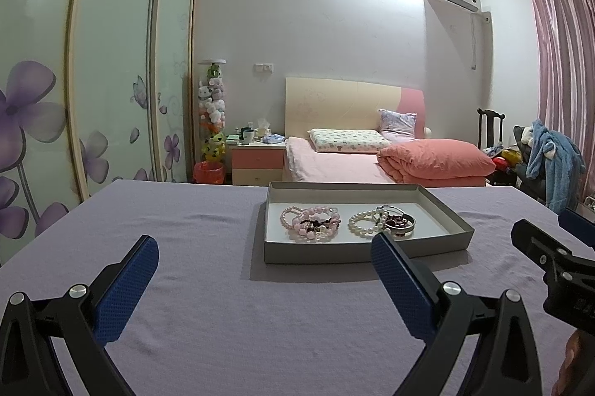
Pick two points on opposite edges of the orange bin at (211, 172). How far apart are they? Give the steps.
Real size ≈ 27.0 cm
Edges: (193, 171), (225, 173)
Size in the image = √((225 - 193)² + (173 - 171)²) = 32 px
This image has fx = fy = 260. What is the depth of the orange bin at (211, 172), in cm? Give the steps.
Depth = focal length · real size / size in the image = 260 · 27.0 / 32 = 219.4 cm
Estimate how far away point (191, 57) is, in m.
2.182
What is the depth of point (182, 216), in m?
0.410
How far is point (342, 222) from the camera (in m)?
0.401
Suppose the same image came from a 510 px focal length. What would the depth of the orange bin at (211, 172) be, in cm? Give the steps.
Depth = focal length · real size / size in the image = 510 · 27.0 / 32 = 430.3 cm
